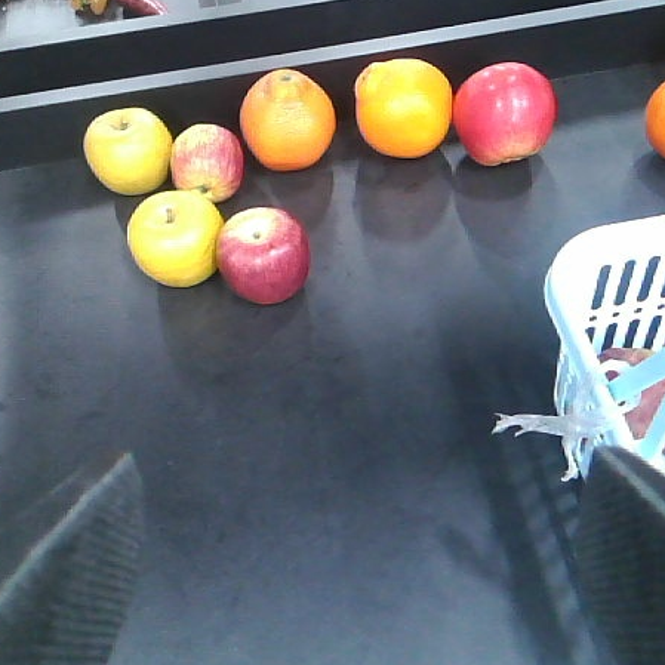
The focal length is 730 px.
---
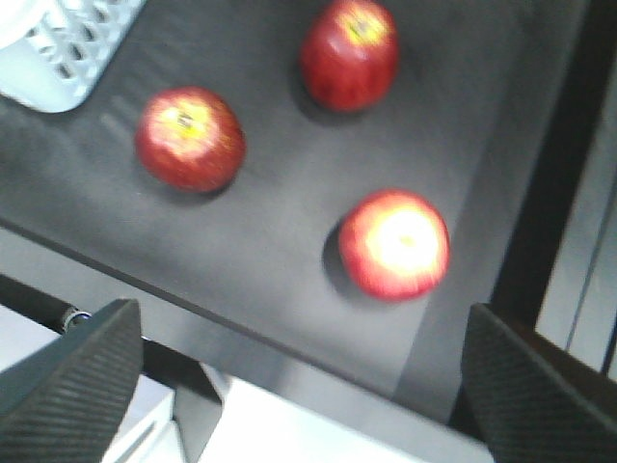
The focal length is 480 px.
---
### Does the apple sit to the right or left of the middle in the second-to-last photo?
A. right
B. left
A

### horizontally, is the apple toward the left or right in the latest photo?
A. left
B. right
A

